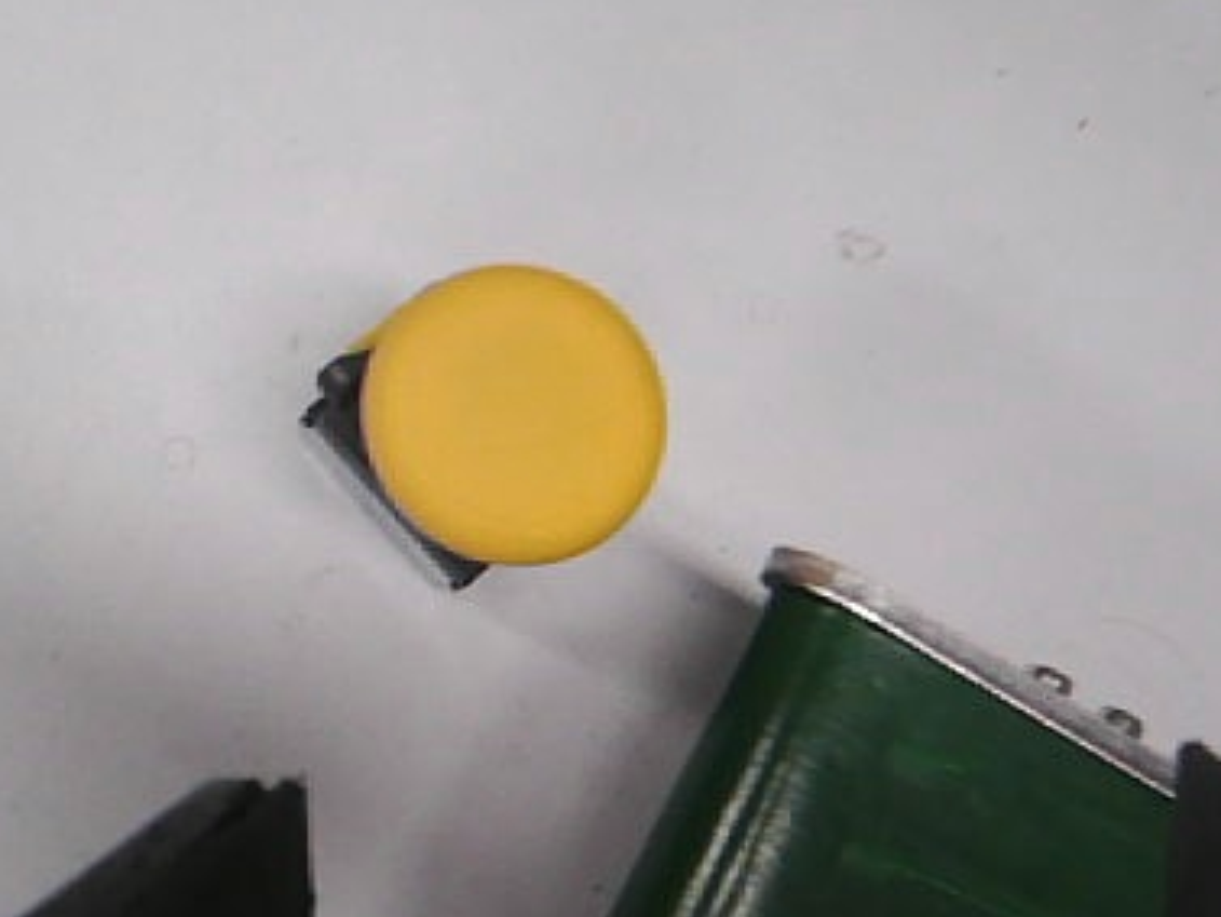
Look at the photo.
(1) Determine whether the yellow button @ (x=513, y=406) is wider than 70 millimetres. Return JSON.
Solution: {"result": false}
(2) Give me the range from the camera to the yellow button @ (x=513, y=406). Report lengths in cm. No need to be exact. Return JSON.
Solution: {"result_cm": 20}
